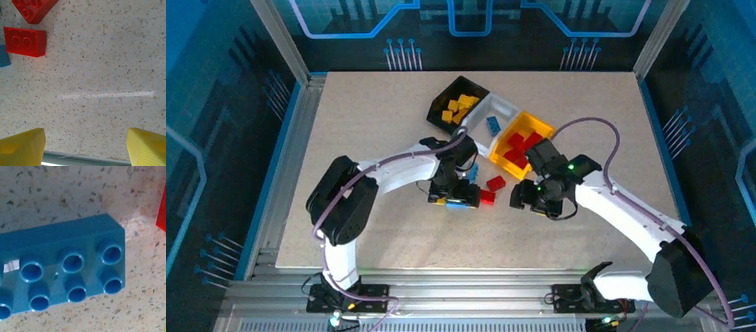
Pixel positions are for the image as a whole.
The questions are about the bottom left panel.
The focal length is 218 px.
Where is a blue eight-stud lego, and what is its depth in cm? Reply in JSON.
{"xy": [48, 271], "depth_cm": 8.9}
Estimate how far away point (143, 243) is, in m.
0.116
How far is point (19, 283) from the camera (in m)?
0.090
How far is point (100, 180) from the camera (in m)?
0.096
